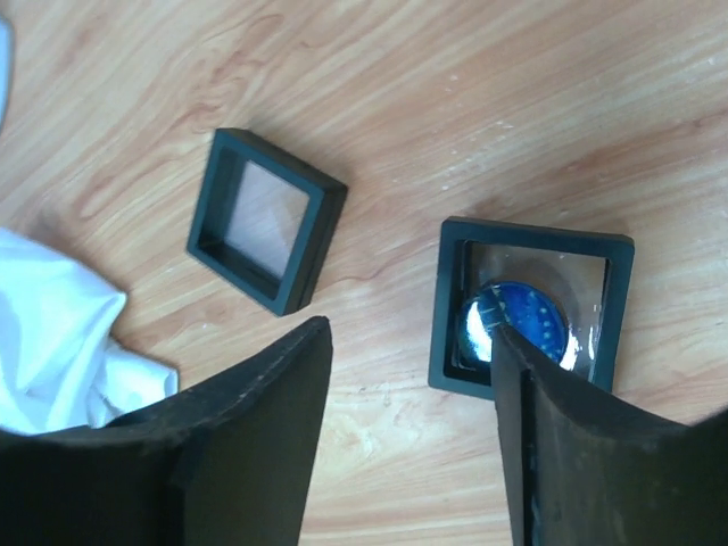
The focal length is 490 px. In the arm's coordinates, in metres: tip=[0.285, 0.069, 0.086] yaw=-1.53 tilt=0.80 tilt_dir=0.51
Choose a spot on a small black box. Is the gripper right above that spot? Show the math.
Small black box: at (545, 275)
Where the gripper would land: (471, 293)
Error right in the picture ≈ 0.026 m
Error up in the picture ≈ 0.007 m
Picture right, in the arm's axes = (cos(yaw), sin(yaw)) = (cos(-1.53), sin(-1.53)) = (0.041, -0.999)
Picture up, in the arm's axes = (-sin(yaw), cos(yaw)) = (0.999, 0.041)
Move = error right × picture right + error up × picture up = 0.026 × (0.041, -0.999) + 0.007 × (0.999, 0.041) = (0.008, -0.026) m
New position = tip + move = (0.285, 0.069) + (0.008, -0.026) = (0.293, 0.043) m
Length of the move = √(0.008² + (-0.026)²) = 0.027 m
Lined up (within 0.02 m)? 0.027 ≥ 0.02, so no
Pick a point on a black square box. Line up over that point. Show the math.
Black square box: at (267, 193)
Where the gripper would land: (471, 293)
Error right in the picture ≈ -0.114 m
Error up in the picture ≈ 0.040 m
Picture right, in the arm's axes = (cos(yaw), sin(yaw)) = (cos(-1.53), sin(-1.53)) = (0.041, -0.999)
Picture up, in the arm's axes = (-sin(yaw), cos(yaw)) = (0.999, 0.041)
Move = error right × picture right + error up × picture up = -0.114 × (0.041, -0.999) + 0.040 × (0.999, 0.041) = (0.035, 0.116) m
New position = tip + move = (0.285, 0.069) + (0.035, 0.116) = (0.320, 0.185) m
Length of the move = √(0.035² + 0.116²) = 0.121 m
Lined up before the move (within 0.02 m)? 0.121 ≥ 0.02, so no
